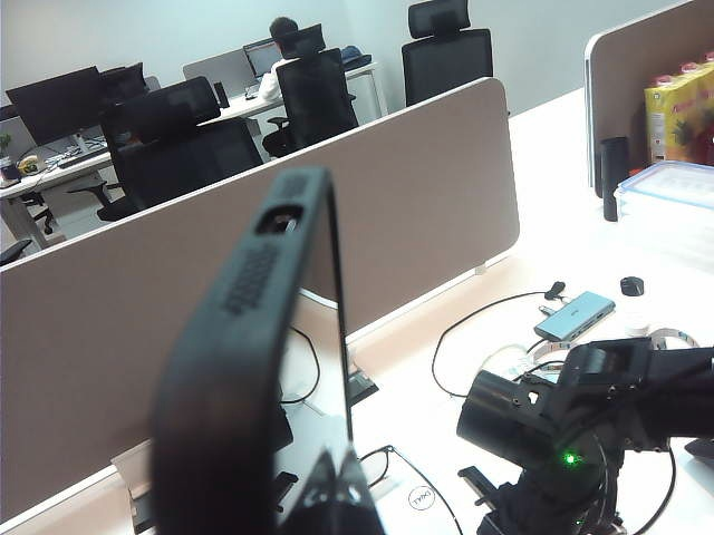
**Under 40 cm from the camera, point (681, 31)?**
no

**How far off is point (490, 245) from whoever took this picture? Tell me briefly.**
It's 96.8 cm away.

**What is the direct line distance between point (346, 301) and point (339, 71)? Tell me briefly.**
I get 297.0 cm.

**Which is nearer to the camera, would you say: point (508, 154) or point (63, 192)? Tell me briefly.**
Point (508, 154) is nearer.

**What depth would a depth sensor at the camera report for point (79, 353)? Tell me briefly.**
Around 67.8 cm.

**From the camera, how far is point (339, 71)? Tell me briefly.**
I'd say 346.8 cm.

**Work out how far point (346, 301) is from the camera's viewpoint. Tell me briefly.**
Somewhere near 85.4 cm.

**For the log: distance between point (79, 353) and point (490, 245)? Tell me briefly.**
About 70.1 cm.

